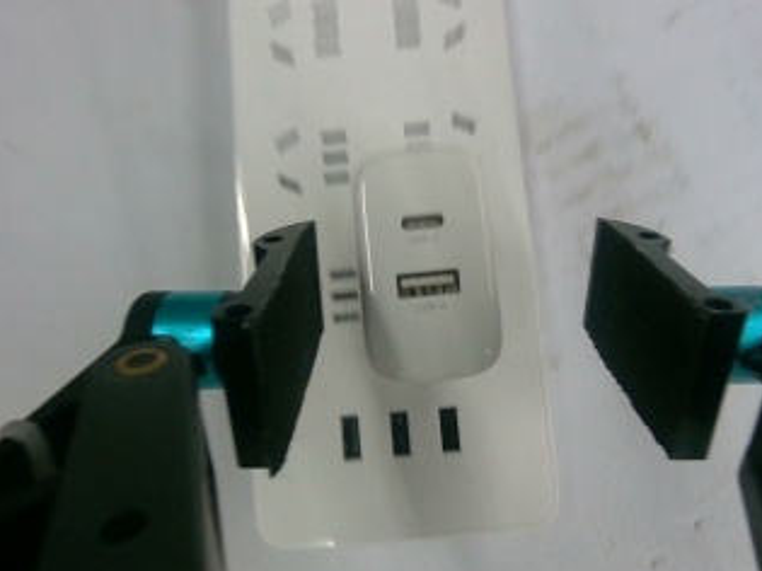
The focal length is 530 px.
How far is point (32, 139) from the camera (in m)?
0.195
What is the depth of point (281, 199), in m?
0.158
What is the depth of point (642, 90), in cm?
18.8
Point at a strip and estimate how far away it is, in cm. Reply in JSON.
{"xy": [385, 482], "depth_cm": 14.7}
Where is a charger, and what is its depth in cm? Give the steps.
Location: (429, 264)
Edges: (413, 146), (439, 381)
Apparent size = √((439 − 413)² + (381 − 146)²) = 236 px
Physical size ≈ 7.0 cm
Distance = focal length × physical size ÷ apparent size = 530 × 7.0 ÷ 236 = 15.7 cm
